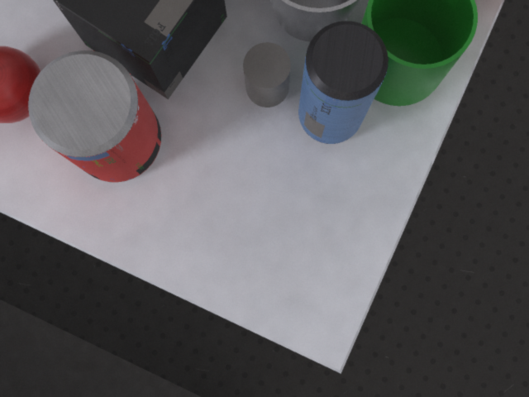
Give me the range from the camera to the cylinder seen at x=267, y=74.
528 millimetres.
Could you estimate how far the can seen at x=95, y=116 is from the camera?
466 millimetres.
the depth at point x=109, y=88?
469 millimetres.
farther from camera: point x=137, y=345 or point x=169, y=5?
Point x=137, y=345.
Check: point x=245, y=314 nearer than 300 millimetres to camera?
Nope.
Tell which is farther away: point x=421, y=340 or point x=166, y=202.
Point x=421, y=340.
